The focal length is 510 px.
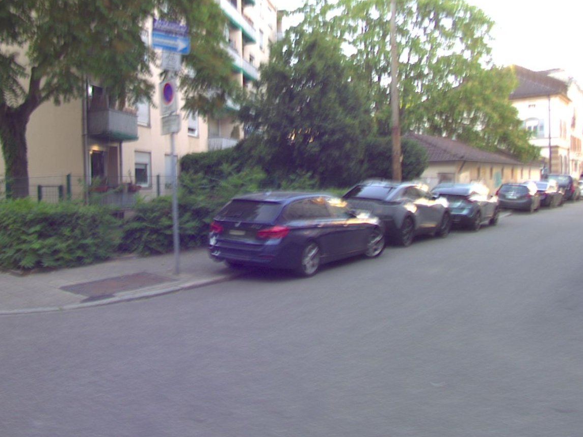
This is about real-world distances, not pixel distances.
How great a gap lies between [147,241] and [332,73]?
34.2 feet

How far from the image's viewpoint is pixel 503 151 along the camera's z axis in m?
37.0

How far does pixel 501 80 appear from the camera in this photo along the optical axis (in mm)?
40596

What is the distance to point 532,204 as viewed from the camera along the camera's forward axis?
85.5 feet

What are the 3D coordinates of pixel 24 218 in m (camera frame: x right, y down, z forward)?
(-4.91, 0.01, 8.87)

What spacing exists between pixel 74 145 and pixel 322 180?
9.44m

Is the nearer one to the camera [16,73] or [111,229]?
[111,229]

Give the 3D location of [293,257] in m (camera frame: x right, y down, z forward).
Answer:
(0.01, 0.62, 8.46)

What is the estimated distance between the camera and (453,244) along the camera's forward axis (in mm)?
12337

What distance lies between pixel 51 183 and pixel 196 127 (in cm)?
1220

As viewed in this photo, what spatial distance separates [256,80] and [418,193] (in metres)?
7.48

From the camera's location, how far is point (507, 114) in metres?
38.0

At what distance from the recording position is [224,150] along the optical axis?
25.3 m

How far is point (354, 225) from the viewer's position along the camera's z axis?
398 inches

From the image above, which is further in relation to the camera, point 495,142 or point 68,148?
point 495,142

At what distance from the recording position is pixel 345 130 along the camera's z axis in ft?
61.0

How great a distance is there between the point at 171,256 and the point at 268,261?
2.85 m

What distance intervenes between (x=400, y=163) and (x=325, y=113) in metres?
4.20

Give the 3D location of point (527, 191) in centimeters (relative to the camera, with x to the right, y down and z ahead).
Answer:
(1118, -133, 2594)

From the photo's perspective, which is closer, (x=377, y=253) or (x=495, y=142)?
(x=377, y=253)

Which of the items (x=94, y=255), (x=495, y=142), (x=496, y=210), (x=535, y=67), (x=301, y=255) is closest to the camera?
(x=301, y=255)

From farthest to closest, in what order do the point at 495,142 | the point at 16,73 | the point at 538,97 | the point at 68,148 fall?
the point at 538,97, the point at 495,142, the point at 68,148, the point at 16,73

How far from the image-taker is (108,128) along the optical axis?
17.8 metres
